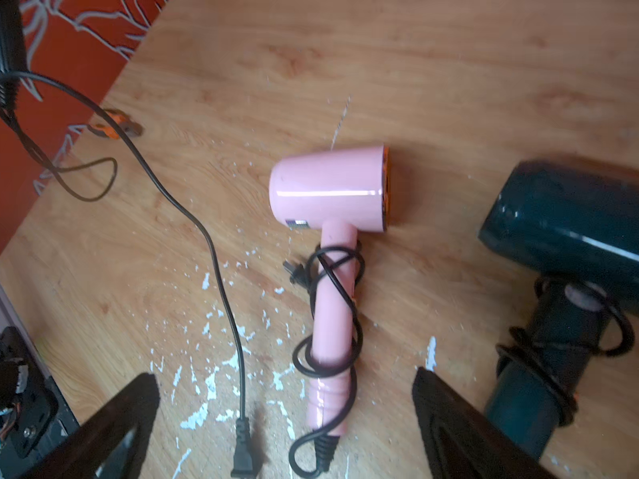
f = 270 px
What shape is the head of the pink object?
It is roughly a cylinder with one rounded end.
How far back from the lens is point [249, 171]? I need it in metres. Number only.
0.36
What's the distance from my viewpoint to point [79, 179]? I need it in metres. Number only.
0.47
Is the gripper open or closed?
It is open.
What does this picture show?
A pink hair dryer and a dark green one, each with a black cord wrapped around its handle, lie on a worn wooden surface, with another black cable and plug to the left.
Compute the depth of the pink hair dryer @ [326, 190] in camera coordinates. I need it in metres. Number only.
0.25
